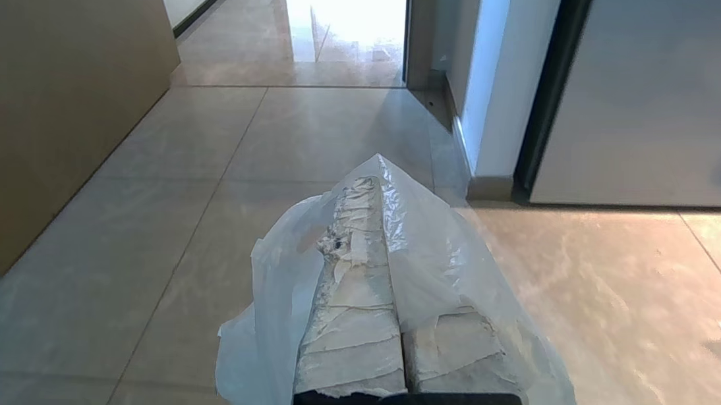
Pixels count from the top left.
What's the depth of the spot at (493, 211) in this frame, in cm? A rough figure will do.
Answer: 112 centimeters.
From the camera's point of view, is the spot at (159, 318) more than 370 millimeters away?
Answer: Yes.
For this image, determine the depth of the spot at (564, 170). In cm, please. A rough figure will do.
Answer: 105 centimeters.
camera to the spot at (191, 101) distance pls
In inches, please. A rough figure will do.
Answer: 64 inches.
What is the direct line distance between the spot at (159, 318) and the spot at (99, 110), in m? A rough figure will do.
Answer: 0.77 meters.
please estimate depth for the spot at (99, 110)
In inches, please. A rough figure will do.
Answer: 50 inches.
